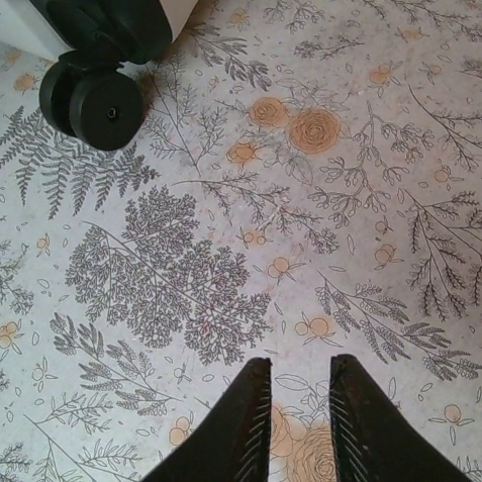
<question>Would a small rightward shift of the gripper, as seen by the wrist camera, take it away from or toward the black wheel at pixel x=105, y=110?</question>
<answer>away from</answer>
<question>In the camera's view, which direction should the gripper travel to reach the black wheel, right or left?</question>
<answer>left</answer>
